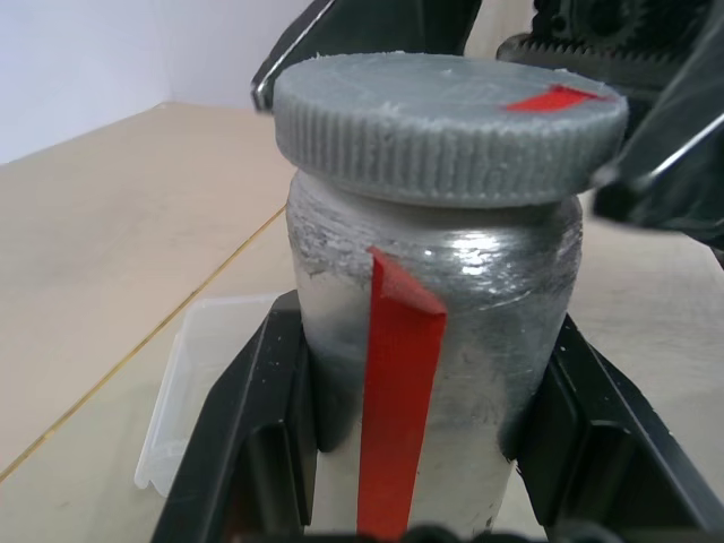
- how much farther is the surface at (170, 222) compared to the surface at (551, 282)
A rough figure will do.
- about 38 centimetres
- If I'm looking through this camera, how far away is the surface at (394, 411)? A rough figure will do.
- about 6 centimetres
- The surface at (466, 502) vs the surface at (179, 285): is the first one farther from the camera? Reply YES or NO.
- NO
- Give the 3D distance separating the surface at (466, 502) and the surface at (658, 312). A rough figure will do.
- about 32 centimetres
